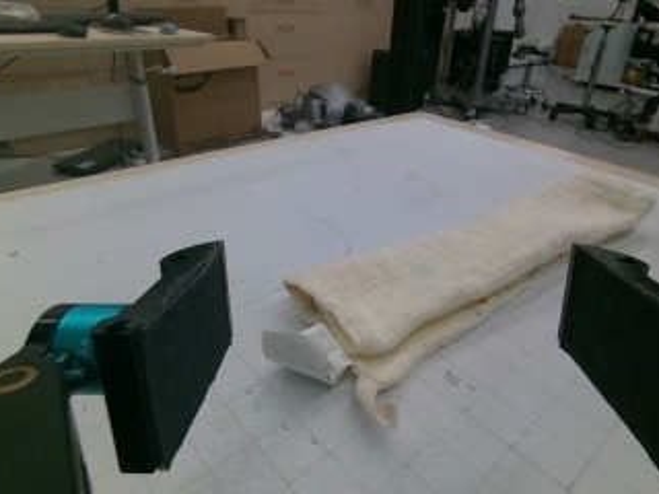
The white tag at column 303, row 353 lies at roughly 7.8 in from the camera.
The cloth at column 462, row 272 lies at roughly 10.0 in from the camera.
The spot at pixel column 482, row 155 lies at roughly 19.9 in from the camera.
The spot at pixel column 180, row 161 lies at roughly 18.0 in from the camera.
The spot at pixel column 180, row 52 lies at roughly 83.3 in from the camera.
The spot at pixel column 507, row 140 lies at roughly 22.4 in from the camera.
